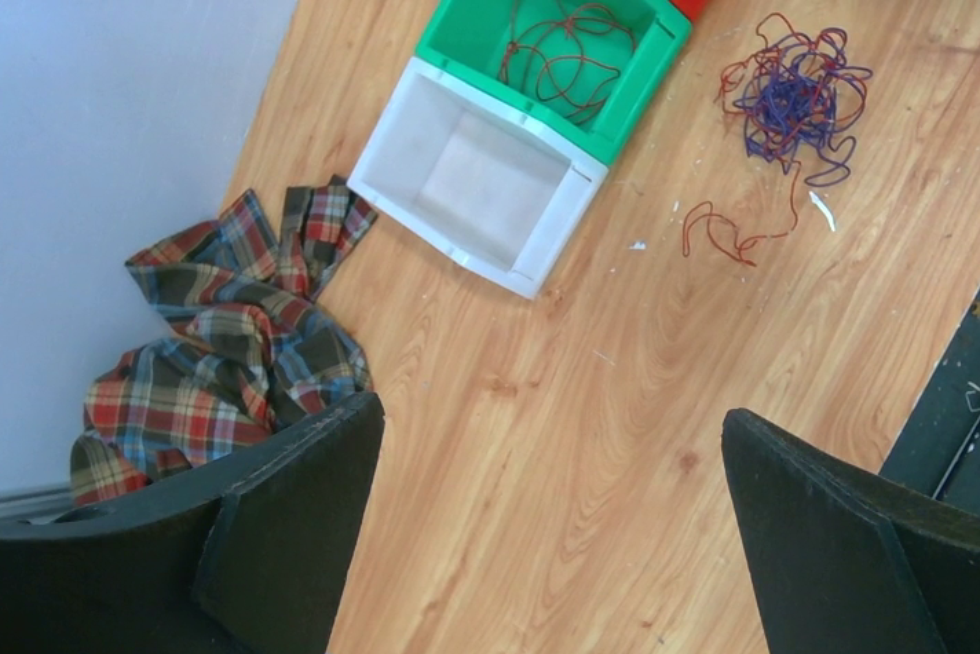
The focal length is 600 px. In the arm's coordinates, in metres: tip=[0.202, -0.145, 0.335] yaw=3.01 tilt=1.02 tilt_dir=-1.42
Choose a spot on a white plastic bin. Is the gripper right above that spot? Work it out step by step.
White plastic bin: at (467, 171)
Spot straight below the gripper: (734, 400)
Gap right in the picture: about -0.233 m
Gap up in the picture: about 0.203 m
Picture right, in the arm's axes = (cos(yaw), sin(yaw)) = (cos(3.01), sin(3.01)) = (-0.991, 0.131)
Picture up, in the arm's axes = (-sin(yaw), cos(yaw)) = (-0.131, -0.991)
Move = gap right * picture right + gap up * picture up = -0.233 * (-0.991, 0.131) + 0.203 * (-0.131, -0.991) = (0.204, -0.232) m
Target = tip + move = (0.202, -0.145) + (0.204, -0.232) = (0.406, -0.377) m
Distance to move = sqrt(0.204^2 + (-0.232)^2) = 0.309 m
Lined up (within 0.02 m)? 0.309 >= 0.02, so no
